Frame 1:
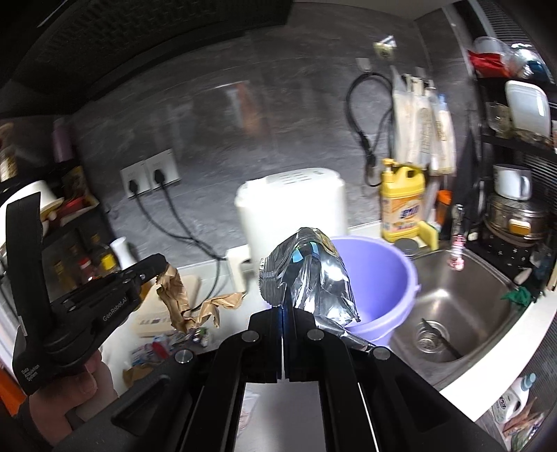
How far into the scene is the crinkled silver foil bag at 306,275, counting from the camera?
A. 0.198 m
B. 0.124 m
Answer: B
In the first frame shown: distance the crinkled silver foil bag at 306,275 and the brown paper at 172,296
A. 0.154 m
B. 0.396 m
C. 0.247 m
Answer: A
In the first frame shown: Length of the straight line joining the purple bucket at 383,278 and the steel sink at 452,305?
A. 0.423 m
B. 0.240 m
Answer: A
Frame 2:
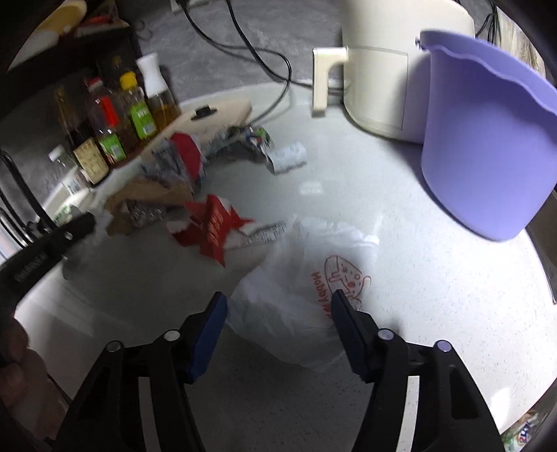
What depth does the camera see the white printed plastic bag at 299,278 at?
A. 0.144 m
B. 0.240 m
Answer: A
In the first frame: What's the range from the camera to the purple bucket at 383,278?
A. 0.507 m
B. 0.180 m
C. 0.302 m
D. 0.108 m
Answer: C
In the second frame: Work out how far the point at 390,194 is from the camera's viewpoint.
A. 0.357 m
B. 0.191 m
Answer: B
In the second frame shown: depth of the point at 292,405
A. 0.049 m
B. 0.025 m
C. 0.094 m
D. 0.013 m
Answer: C
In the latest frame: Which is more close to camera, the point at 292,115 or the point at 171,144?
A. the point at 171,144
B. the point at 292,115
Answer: A
